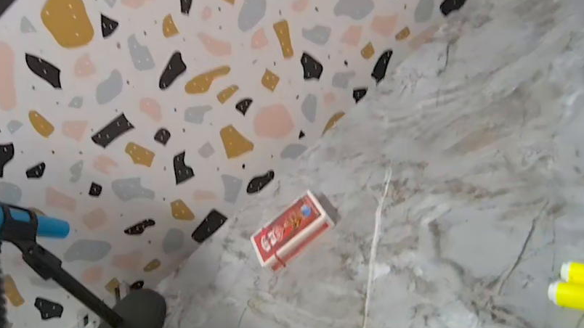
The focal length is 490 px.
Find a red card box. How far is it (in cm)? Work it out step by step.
Pixel: (293, 239)
Opposite edges: (259, 258), (327, 203)
Size in the image = sqrt((327 - 259)**2 + (258 - 203)**2) = 87 px
Real size ~ 9.5 cm
Distance from the camera = focal length * real size / size in the image = 490 * 9.5 / 87 = 53.5 cm
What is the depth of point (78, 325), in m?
0.702
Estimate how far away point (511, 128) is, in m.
0.482
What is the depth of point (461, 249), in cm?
42.2
